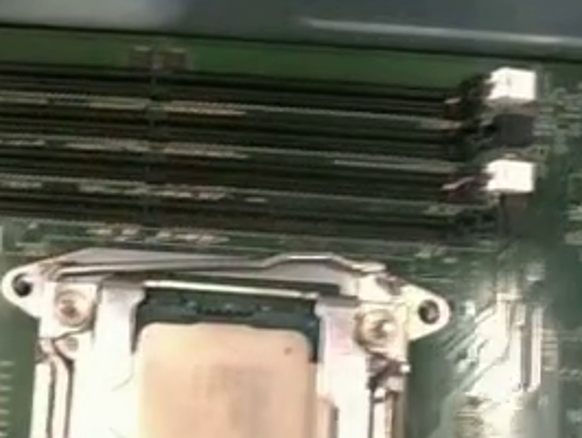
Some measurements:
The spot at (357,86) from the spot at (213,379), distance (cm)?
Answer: 7.7 cm
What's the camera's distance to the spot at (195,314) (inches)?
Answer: 7.8 in
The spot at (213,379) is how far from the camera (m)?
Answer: 0.190 m
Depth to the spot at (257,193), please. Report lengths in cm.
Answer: 20.6 cm
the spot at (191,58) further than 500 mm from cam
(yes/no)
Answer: no
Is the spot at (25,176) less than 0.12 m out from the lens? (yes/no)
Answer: no
